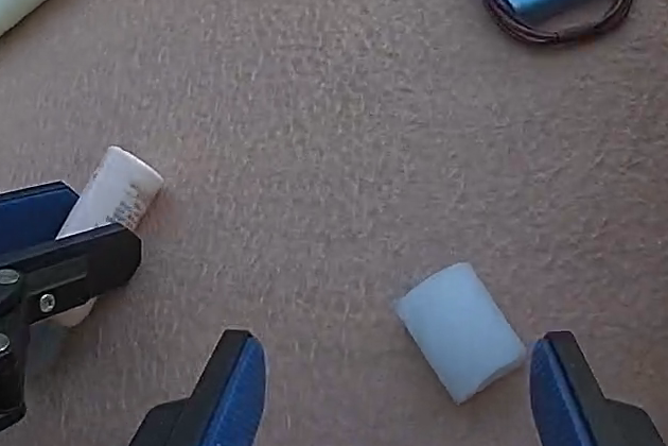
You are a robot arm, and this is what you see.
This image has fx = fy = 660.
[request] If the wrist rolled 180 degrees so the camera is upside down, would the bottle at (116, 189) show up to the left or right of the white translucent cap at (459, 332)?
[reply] right
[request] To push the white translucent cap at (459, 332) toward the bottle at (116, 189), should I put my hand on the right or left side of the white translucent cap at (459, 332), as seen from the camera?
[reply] right
